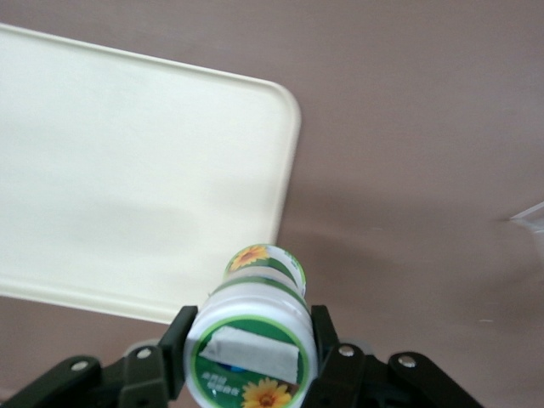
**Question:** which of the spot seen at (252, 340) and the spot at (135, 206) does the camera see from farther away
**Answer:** The spot at (135, 206).

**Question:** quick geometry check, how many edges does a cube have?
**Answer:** 12 edges

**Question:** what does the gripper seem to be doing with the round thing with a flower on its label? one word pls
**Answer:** Grasping

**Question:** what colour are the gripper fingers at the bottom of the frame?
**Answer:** The gripper fingers are black.

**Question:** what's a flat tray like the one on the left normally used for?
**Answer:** holding or carrying items

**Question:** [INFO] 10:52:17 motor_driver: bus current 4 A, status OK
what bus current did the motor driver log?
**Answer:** 4 A

